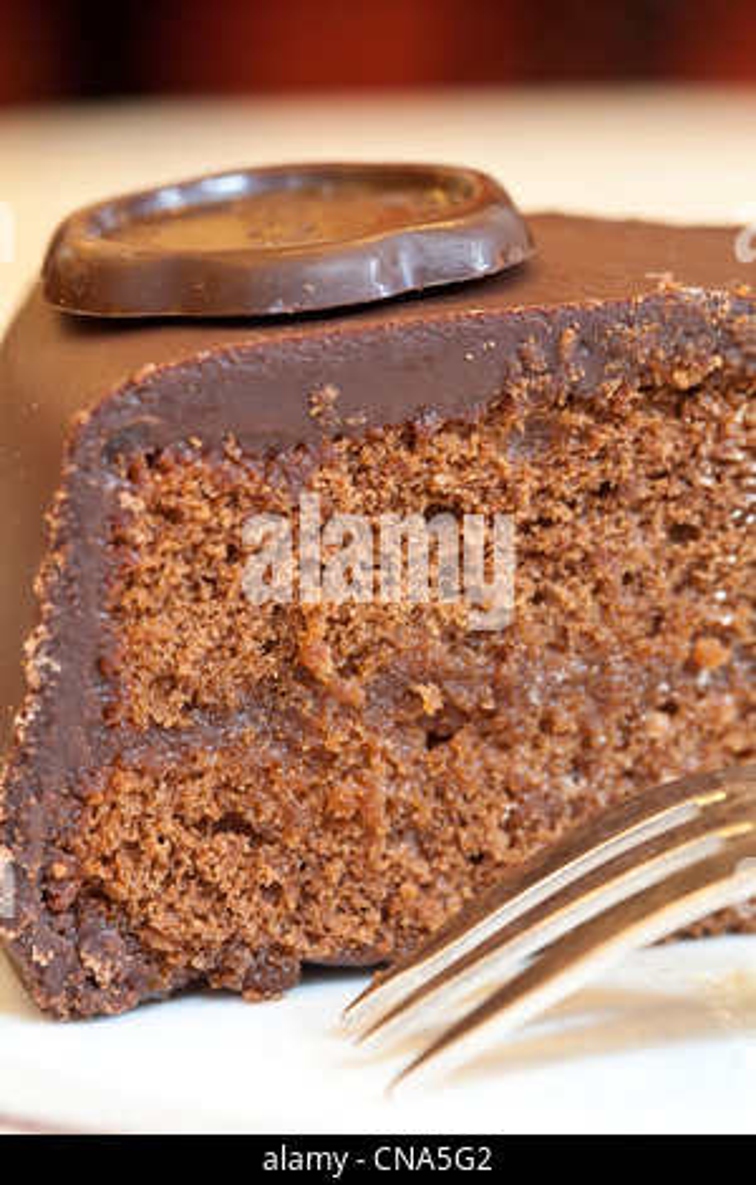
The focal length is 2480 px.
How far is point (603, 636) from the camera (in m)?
0.184
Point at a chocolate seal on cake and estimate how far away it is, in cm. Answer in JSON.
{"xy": [283, 240], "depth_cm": 18.2}
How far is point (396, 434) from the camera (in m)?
0.173
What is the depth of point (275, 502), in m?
0.171
